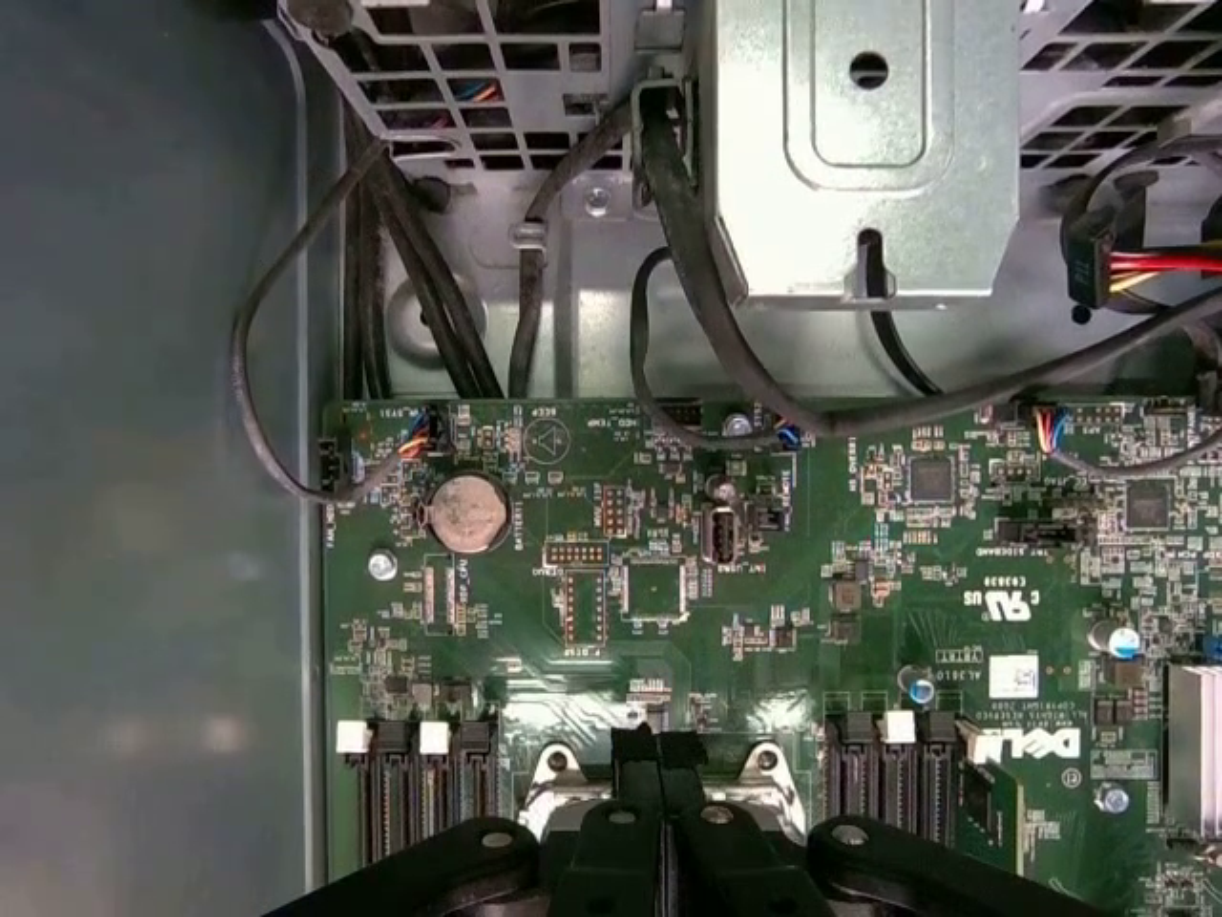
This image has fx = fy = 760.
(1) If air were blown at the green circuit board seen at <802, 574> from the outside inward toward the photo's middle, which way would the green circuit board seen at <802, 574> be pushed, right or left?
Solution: left
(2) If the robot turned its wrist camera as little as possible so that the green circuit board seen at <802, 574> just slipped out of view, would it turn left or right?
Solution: left
